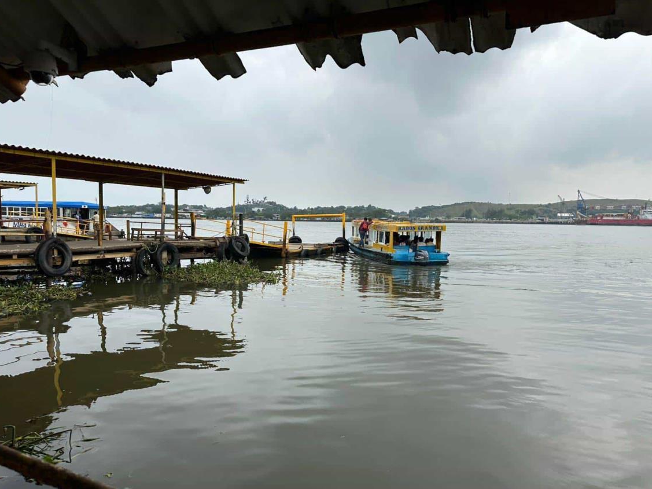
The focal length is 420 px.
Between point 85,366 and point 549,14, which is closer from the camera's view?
point 549,14

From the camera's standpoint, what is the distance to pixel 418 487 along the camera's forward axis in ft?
13.1

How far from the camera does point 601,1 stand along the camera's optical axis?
7.06ft

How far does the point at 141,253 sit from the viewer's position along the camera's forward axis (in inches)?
634

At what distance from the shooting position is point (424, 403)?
582cm

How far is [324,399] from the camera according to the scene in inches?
229

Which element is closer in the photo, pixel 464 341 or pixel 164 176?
pixel 464 341

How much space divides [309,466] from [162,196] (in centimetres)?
1579

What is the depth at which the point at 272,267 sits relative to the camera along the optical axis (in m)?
22.6

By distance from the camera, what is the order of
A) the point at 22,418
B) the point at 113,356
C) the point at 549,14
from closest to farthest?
the point at 549,14, the point at 22,418, the point at 113,356

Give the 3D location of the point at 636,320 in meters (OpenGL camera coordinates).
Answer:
(8.51, -2.09, -11.37)

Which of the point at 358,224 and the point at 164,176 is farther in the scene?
the point at 358,224

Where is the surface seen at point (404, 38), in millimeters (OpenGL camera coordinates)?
(530, 1386, -2800)

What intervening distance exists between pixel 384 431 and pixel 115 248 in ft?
44.0

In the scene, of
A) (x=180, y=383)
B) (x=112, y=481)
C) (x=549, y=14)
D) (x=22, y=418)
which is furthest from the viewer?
(x=180, y=383)

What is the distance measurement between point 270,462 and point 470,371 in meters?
4.11

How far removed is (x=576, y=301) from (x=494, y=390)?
32.8ft

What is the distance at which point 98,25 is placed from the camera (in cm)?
297

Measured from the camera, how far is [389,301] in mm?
13572

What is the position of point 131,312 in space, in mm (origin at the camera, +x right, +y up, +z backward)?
(-5104, -1780, -10936)

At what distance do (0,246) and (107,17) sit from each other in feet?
44.2

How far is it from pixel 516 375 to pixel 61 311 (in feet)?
35.0

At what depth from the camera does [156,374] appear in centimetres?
664
